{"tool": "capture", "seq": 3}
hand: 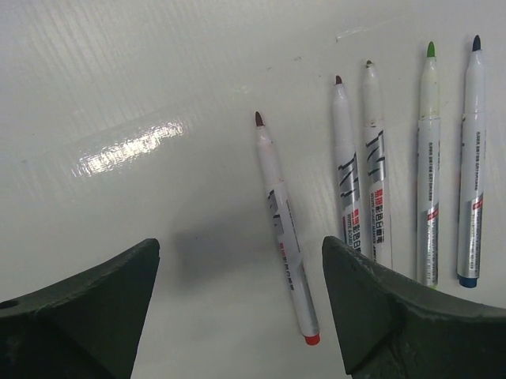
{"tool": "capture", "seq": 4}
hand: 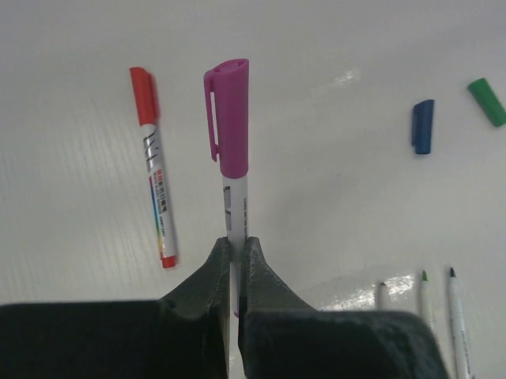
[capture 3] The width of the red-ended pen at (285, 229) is 11 mm.
